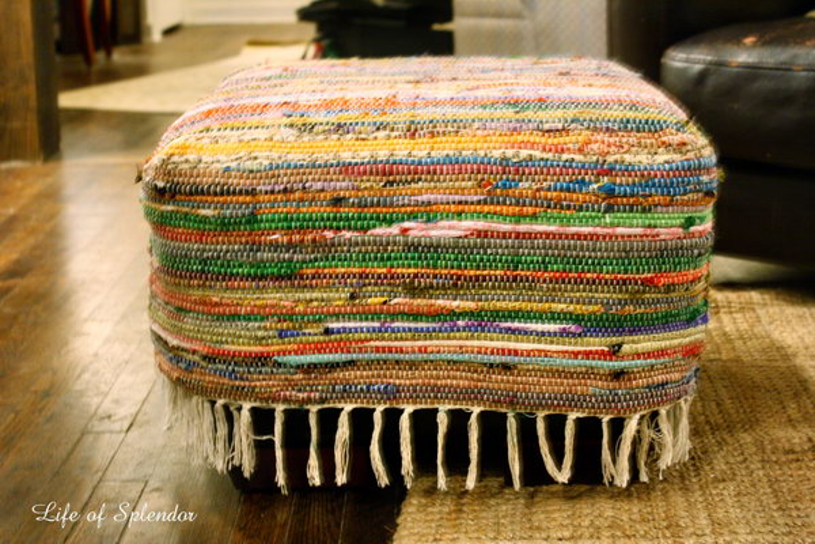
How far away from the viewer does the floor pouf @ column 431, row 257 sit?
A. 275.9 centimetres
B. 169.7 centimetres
B. 169.7 centimetres

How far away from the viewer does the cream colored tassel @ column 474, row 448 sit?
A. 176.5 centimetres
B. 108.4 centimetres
A. 176.5 centimetres

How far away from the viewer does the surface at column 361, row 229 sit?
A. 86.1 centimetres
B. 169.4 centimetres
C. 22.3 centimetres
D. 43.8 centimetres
B. 169.4 centimetres

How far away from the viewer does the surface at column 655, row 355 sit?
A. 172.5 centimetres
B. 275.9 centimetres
A. 172.5 centimetres

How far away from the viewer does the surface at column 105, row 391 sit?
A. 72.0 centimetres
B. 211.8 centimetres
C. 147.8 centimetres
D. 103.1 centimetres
B. 211.8 centimetres

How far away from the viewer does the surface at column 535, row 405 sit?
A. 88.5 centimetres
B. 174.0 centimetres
B. 174.0 centimetres

